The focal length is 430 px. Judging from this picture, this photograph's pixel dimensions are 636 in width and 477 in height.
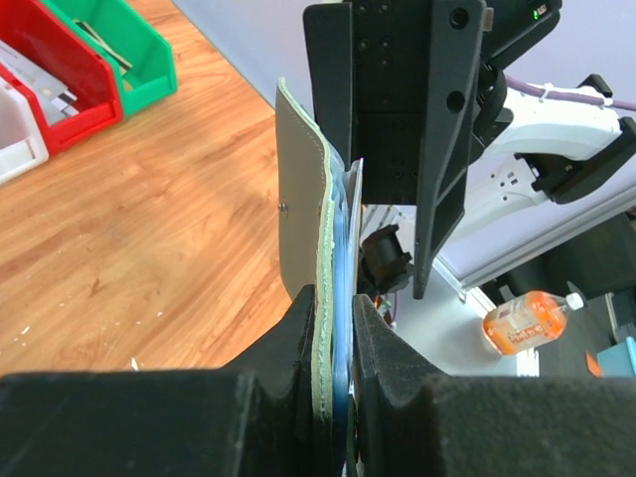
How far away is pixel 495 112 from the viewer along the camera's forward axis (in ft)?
1.056

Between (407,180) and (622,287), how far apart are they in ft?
8.516

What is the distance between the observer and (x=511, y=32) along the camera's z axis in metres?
0.241

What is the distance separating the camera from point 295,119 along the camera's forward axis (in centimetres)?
15.8

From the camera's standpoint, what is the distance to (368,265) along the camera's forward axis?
634 mm

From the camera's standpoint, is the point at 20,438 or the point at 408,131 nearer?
the point at 20,438

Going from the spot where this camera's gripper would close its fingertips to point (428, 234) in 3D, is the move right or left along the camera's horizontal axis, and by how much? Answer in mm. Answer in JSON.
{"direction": "right", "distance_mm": 36}

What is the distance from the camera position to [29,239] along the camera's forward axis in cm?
44.5

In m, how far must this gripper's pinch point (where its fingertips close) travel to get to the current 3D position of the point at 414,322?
0.677

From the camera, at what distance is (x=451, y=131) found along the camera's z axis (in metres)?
0.173

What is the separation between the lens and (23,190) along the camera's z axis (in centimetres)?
46.7

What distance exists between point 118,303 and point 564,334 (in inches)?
145.24

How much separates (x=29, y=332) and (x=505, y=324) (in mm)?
824

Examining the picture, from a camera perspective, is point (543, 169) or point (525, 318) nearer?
point (543, 169)

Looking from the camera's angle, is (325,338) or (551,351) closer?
(325,338)

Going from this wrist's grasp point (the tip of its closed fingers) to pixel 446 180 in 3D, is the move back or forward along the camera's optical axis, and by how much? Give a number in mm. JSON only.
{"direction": "forward", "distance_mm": 47}

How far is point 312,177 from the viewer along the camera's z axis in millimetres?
153

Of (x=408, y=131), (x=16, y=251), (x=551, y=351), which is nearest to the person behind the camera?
(x=408, y=131)

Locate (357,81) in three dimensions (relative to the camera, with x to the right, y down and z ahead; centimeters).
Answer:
(1.8, -7.2, 19.7)

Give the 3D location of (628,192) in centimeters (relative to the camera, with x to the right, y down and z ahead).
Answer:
(56.2, -8.4, 73.9)

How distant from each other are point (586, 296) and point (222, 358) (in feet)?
7.787

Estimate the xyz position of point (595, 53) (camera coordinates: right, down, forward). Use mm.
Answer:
(447, -298, 661)

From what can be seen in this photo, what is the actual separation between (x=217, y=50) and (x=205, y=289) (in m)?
0.510

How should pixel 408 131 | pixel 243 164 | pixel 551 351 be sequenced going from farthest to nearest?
1. pixel 551 351
2. pixel 243 164
3. pixel 408 131

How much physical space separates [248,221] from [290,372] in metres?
0.587

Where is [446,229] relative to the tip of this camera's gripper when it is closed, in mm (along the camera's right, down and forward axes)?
(57, -25, 63)

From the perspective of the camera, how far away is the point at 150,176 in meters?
0.580
